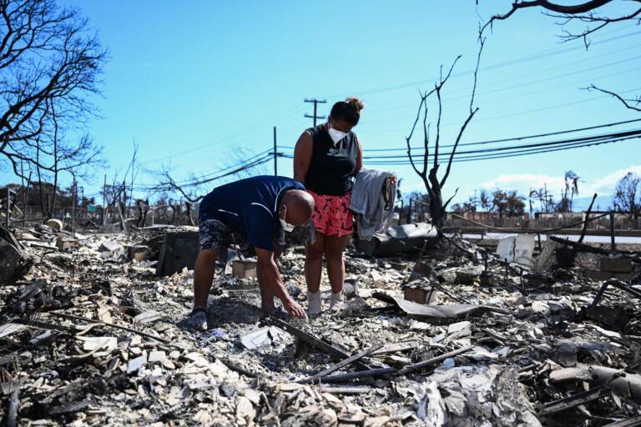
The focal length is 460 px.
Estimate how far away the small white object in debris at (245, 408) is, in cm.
212.7
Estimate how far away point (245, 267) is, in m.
6.207
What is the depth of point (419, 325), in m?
3.564
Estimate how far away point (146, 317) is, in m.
3.377
